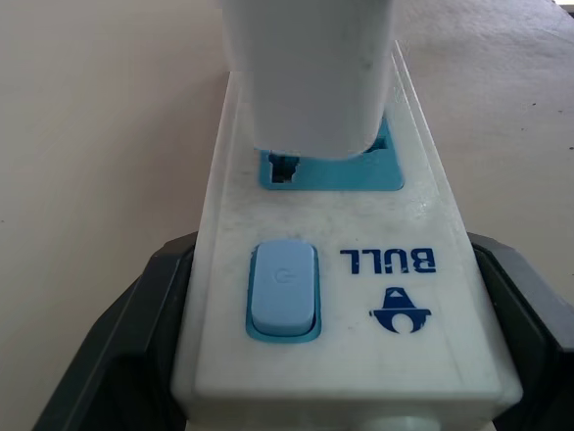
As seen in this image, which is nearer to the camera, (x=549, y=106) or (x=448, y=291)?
(x=448, y=291)

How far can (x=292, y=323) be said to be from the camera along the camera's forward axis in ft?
0.218

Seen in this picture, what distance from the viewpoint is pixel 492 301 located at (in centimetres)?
7.4

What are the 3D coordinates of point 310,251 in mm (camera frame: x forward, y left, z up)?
(76, -4, -7)

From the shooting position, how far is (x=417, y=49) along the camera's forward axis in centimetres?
19.4

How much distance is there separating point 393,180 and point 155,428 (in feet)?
0.231

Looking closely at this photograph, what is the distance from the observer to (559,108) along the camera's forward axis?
16.2 cm

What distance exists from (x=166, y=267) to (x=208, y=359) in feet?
0.066

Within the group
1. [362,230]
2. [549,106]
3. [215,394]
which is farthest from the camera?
[549,106]

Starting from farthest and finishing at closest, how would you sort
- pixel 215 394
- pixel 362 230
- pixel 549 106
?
pixel 549 106, pixel 362 230, pixel 215 394

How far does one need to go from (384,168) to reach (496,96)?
10.7 centimetres

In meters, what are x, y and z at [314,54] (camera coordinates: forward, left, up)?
(0.062, -0.004, 0.026)

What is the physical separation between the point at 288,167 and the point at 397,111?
0.040 meters

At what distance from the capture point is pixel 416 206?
0.087 m

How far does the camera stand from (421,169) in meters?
0.095

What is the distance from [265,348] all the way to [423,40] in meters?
0.190

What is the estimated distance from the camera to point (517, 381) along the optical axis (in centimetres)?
6.4

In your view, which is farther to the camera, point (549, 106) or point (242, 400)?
point (549, 106)

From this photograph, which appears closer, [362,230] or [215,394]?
[215,394]

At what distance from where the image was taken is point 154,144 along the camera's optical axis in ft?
0.481

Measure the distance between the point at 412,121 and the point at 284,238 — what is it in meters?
0.055

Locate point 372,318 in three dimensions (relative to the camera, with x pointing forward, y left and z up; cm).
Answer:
(7.0, -1.5, -1.9)

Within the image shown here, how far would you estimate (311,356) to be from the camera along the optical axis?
0.218ft
